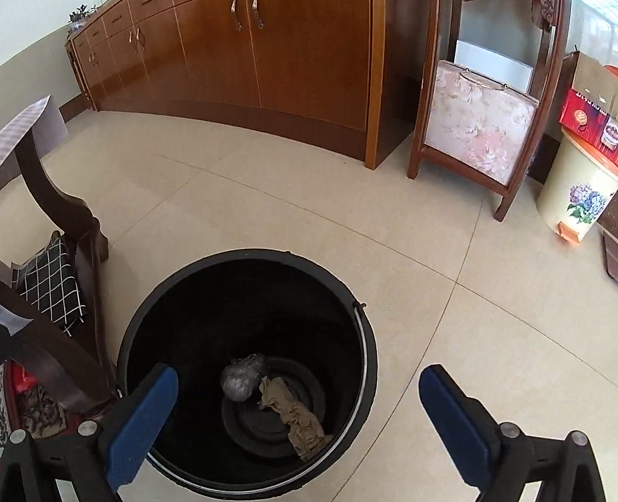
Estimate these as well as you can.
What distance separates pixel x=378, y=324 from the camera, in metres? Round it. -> Maybe 0.50 m.
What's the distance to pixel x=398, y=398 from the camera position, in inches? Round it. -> Depth: 16 in.
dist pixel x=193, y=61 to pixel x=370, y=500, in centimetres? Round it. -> My estimate is 135 cm.
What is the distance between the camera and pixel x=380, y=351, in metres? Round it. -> 0.47 m from the camera.
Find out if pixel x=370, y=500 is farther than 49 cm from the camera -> no
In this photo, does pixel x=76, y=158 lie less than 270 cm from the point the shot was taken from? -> yes
